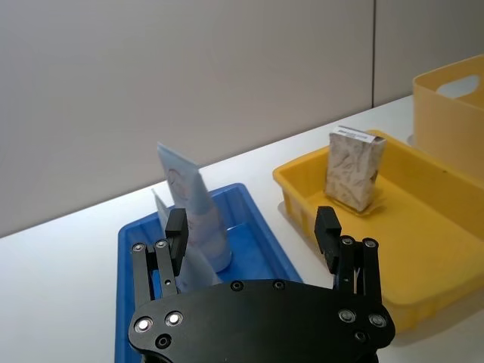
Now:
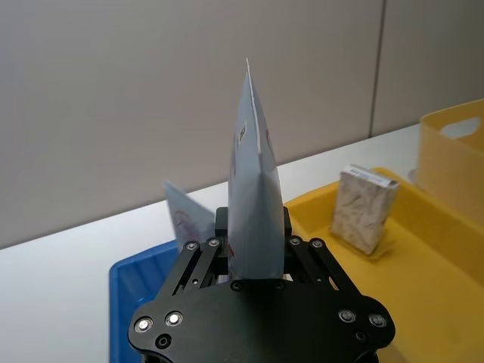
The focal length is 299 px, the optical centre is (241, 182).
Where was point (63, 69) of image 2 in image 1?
[68, 53]
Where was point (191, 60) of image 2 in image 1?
[186, 39]
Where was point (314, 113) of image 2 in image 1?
[312, 85]
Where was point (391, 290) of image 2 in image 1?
[381, 243]
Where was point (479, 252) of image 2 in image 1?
[464, 200]
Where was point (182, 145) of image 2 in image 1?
[184, 122]
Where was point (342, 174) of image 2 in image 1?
[330, 135]
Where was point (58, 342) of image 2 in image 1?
[78, 297]
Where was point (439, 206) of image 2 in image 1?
[427, 160]
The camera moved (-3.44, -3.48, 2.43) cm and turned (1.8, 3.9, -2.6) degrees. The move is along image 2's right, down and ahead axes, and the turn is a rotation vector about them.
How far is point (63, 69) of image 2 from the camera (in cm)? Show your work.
Match in image 1: (68, 53)
Lens distortion: small
Corrected for the turn = (68, 53) rotated by (-1.8, -3.9, 2.6) degrees = (48, 50)
Shift in y = 50 - 69 = -19 px
Pixels from centre = 50 - 182 = -132 px
Depth = (focal length * move down - pixels from centre * move ahead) / shift = (299 * (-3.48) - (-132) * 2.43) / (-19) = (-1040.52 - (-320.76)) / (-19) = -719.76 / (-19) = 37.9 cm
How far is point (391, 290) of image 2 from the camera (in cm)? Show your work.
Match in image 1: (381, 243)
Lens distortion: small
Corrected for the turn = (381, 243) rotated by (-1.8, -3.9, 2.6) degrees = (355, 257)
Shift in x = 355 - 391 = -36 px
Pixels from centre = 355 - 241 = 114 px
Depth = (focal length * move right - pixels from centre * move ahead) / shift = (299 * (-3.44) - 114 * 2.43) / (-36) = (-1028.56 - 277.02) / (-36) = -1305.58 / (-36) = 36.3 cm
